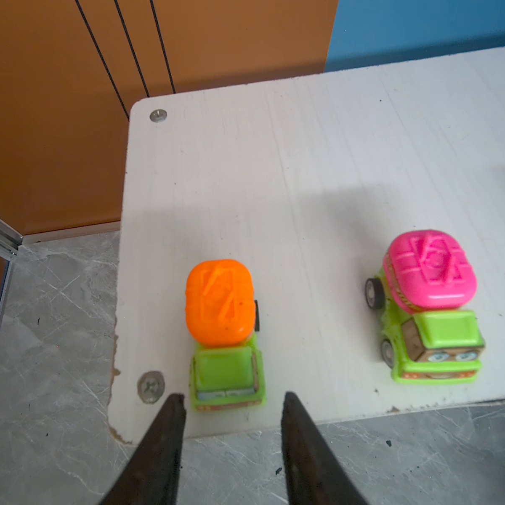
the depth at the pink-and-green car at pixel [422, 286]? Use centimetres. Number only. 10
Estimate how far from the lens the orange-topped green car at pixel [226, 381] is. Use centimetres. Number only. 10
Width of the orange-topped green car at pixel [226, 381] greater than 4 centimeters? No
